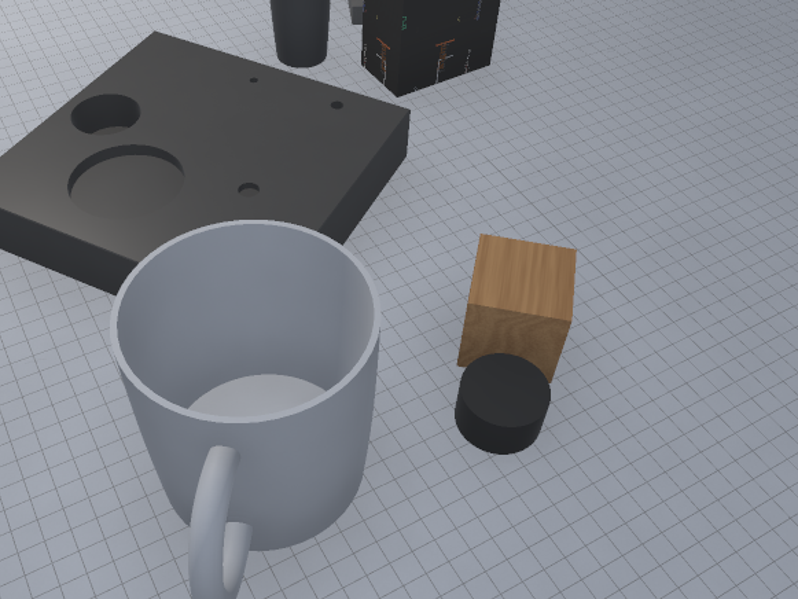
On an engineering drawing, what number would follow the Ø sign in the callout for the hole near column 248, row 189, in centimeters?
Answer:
1.0 cm
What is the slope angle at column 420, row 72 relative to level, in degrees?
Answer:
90°
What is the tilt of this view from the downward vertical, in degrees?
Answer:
42°
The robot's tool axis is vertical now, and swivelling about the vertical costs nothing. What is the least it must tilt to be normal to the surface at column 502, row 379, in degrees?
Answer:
0°
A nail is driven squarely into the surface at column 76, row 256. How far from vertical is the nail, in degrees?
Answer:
90°
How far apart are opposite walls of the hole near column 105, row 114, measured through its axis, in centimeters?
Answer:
3.5 cm
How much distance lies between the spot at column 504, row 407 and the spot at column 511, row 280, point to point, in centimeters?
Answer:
5.4 cm
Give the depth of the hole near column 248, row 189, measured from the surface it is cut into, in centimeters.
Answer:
0.4 cm
